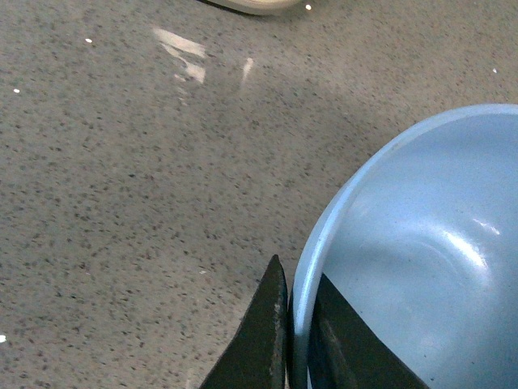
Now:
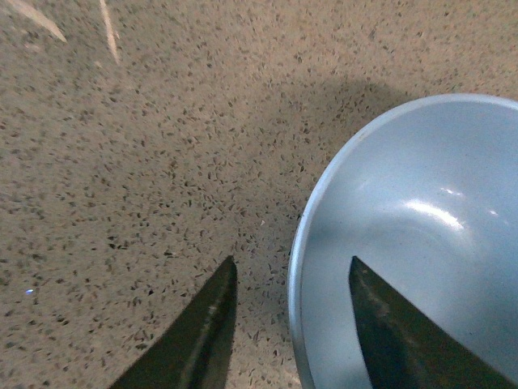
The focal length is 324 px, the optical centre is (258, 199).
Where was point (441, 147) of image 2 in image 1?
out of view
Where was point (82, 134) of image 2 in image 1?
[288, 197]
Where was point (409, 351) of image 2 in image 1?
on the gripper
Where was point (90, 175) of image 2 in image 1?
[294, 226]
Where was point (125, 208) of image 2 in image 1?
hidden
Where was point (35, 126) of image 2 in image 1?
[259, 188]
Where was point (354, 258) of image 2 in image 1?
on the gripper
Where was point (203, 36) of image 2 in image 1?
[364, 133]
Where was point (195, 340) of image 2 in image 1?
on the gripper
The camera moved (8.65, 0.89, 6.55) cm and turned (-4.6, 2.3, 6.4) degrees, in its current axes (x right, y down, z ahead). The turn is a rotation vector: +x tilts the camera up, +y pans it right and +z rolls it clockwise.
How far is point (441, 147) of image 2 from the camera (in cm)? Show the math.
Same point in image 1: out of view, so can't triangulate
Depth by eye ≈ 12.8 cm
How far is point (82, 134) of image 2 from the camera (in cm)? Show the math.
Same point in image 1: (288, 197)
Lens distortion: small
Without the rotation = (288, 197) rotated by (4.6, -2.3, -6.4) degrees = (273, 168)
Shift in x = 273 - 82 = 191 px
Pixels from centre = 273 - 258 = 15 px
Depth = (focal length · move right - pixels from centre · move ahead) / shift = (324 · 8.65 - 15 · 6.55) / 191 = (2802.6 - 98.25) / 191 = 2704.35 / 191 = 14.2 cm
